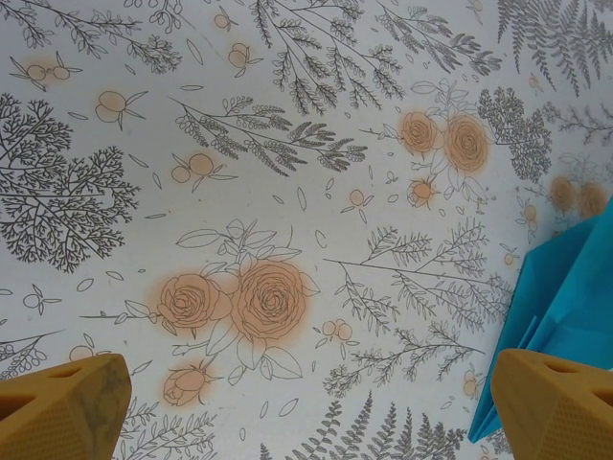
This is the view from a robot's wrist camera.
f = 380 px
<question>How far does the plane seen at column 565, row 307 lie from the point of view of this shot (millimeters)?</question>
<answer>251</answer>
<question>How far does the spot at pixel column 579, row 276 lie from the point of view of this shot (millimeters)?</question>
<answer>252</answer>
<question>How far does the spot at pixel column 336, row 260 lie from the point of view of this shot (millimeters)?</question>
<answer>214</answer>
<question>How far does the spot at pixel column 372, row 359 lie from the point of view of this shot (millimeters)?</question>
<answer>220</answer>
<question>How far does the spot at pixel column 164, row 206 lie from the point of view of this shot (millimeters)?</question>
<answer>179</answer>
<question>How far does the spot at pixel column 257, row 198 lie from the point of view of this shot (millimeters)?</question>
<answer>197</answer>
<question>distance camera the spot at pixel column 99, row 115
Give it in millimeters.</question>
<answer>170</answer>
